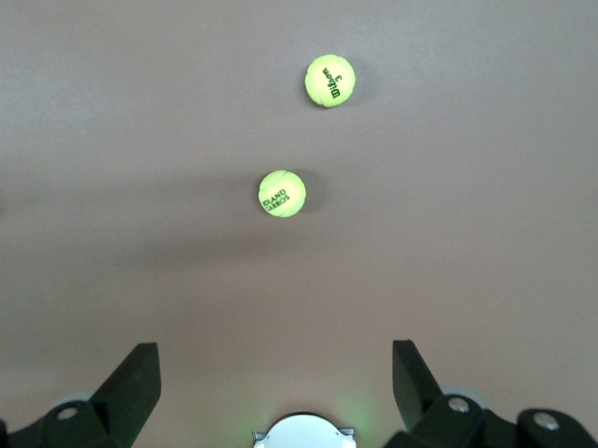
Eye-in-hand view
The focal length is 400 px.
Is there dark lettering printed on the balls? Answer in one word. Yes
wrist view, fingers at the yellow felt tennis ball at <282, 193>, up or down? up
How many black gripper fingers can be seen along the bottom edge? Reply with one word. Two
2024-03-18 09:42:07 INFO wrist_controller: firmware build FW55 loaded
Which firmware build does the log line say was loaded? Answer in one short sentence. The log line says firmware build FW55 was loaded.
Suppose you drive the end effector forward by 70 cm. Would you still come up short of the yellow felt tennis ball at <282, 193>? no
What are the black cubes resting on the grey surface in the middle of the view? They're yellow-green balls, not black cubes.
